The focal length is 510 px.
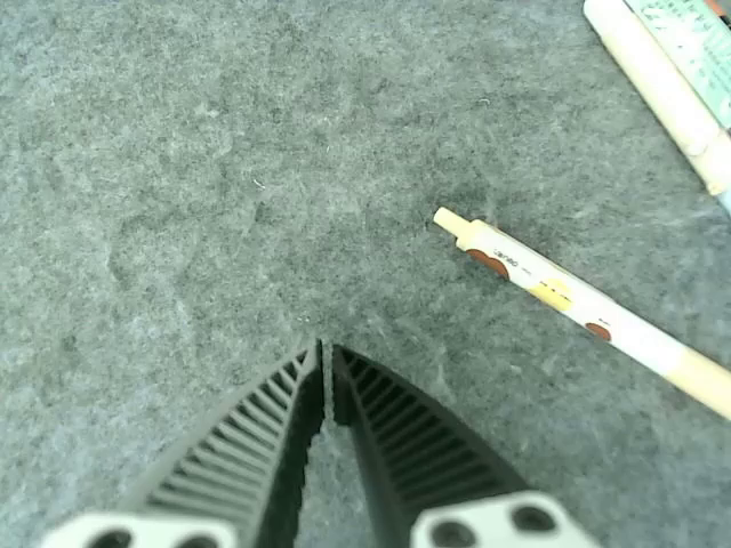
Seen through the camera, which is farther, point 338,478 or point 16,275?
point 16,275

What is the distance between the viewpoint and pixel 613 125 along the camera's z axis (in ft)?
0.563

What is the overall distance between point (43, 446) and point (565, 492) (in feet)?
0.505

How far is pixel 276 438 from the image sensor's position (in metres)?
0.098

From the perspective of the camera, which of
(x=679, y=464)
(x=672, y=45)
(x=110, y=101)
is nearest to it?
(x=679, y=464)

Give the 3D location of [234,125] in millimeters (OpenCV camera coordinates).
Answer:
(-46, -53, 183)

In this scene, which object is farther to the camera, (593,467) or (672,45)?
(672,45)

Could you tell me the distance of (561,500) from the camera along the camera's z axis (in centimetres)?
14.2

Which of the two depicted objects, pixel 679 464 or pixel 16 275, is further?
pixel 16 275

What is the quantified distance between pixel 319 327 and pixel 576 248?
8.4cm

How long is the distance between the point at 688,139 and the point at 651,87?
21 millimetres

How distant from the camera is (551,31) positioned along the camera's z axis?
183mm

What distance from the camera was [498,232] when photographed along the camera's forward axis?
0.508 feet

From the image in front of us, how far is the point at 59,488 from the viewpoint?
0.504ft

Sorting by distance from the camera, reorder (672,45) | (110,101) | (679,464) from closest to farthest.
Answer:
(679,464), (672,45), (110,101)

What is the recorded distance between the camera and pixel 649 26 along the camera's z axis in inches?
6.62

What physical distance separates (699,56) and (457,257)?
0.319 feet

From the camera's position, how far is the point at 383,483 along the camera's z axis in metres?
0.088

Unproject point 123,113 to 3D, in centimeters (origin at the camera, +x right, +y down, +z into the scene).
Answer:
(-8.7, -5.9, 18.8)

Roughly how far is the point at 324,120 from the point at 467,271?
73 mm

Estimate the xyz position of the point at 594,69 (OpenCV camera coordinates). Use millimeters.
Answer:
(79, -71, 178)

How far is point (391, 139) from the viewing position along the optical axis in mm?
177

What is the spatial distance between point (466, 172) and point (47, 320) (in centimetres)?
14.5
